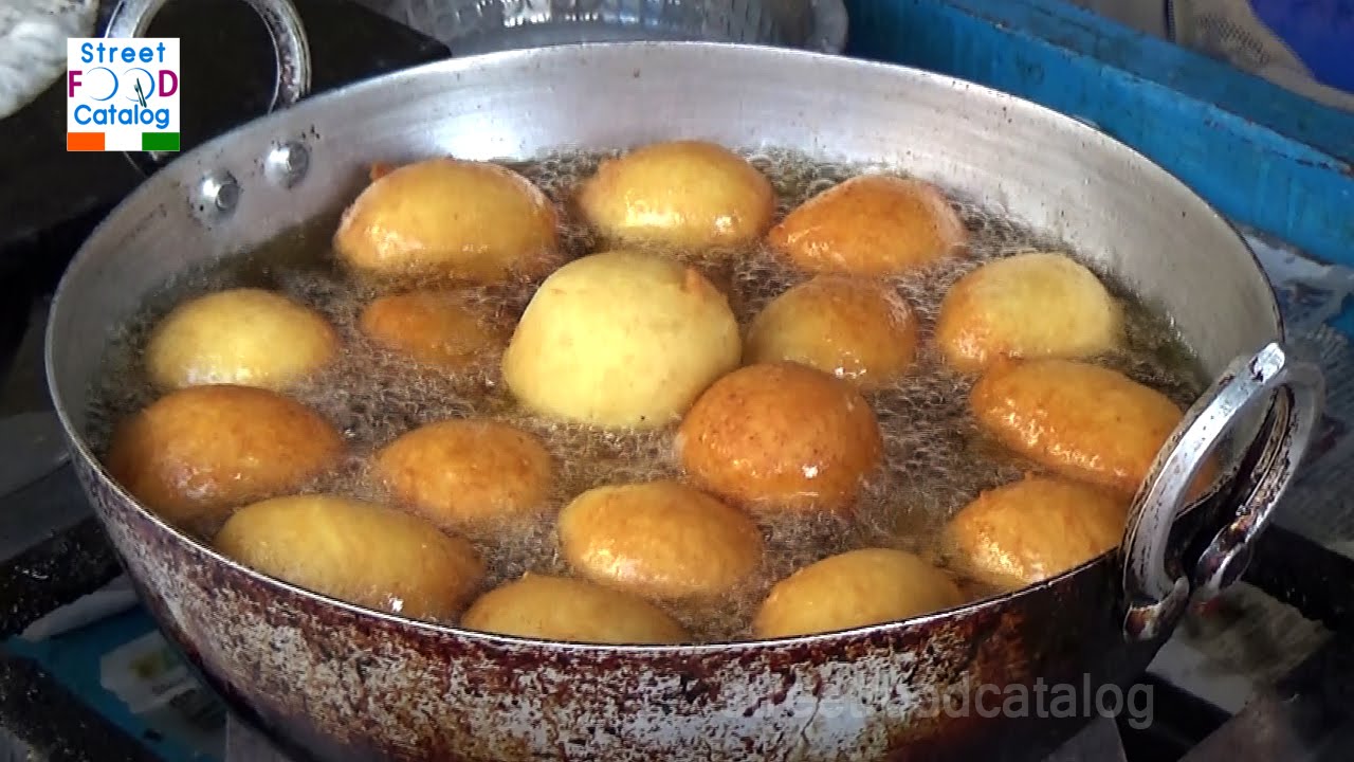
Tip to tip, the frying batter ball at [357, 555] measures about 6.9 cm.
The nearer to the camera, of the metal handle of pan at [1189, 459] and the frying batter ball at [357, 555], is the metal handle of pan.
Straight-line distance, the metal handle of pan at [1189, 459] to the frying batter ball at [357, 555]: 21.3 cm.
